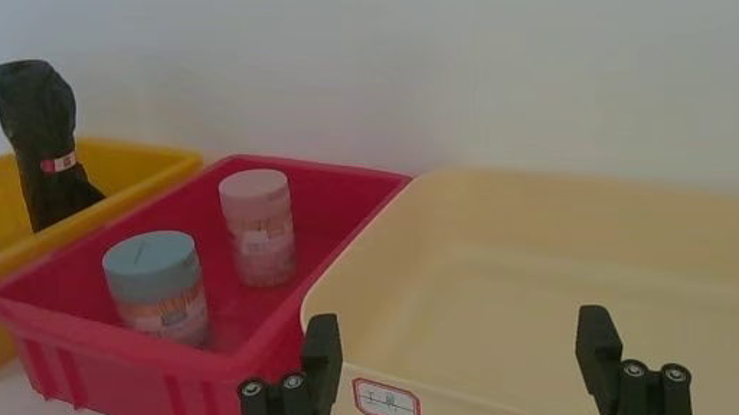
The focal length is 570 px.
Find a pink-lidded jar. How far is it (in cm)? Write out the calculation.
Pixel: (252, 195)
Endpoints: (250, 171), (272, 284)
Size in the image = sqrt((272 - 250)^2 + (284 - 171)^2) = 115 px
Physical size ≈ 8.8 cm
Depth = focal length * physical size / size in the image = 570 * 8.8 / 115 = 43.6 cm
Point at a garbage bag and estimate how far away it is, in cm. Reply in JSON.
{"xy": [32, 98], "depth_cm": 40.1}
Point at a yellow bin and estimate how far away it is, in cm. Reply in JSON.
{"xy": [127, 170], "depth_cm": 52.9}
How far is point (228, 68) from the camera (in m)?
0.487
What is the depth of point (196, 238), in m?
0.463
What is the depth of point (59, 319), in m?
0.295
